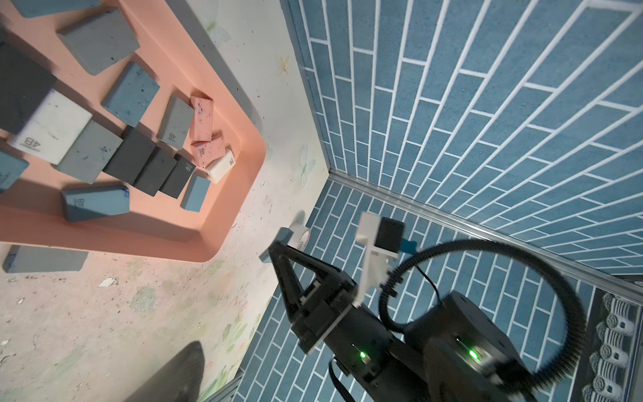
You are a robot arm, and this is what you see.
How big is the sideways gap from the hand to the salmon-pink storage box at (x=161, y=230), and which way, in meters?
0.190 m to the left
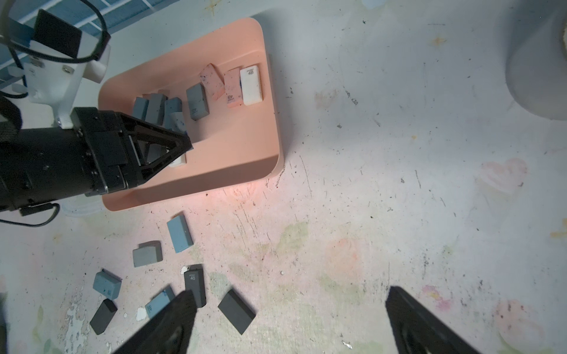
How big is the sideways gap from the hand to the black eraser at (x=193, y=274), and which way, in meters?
0.126 m to the left
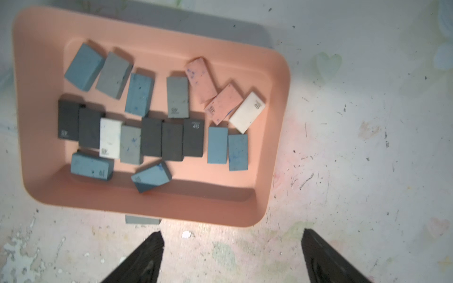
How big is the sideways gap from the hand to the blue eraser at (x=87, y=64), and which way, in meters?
0.165 m to the left
